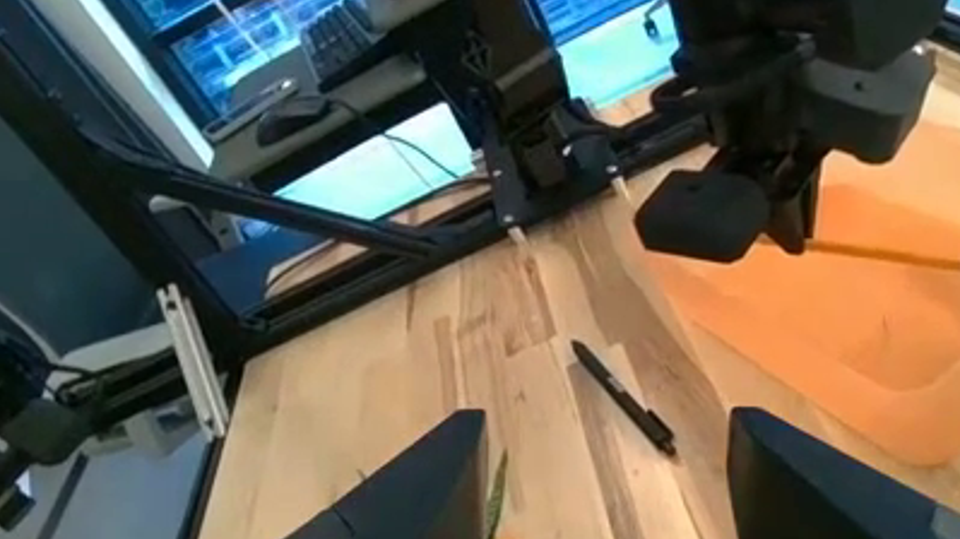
Operator: Would turning the camera to the left make the pencil at (922, 258) drift toward the edge of the frame?
Robot: yes
Operator: If the arm on the image's left takes whichever of the two is further left, which does it take, the pencil at (922, 258) or the pen at (643, 415)?
Robot: the pen
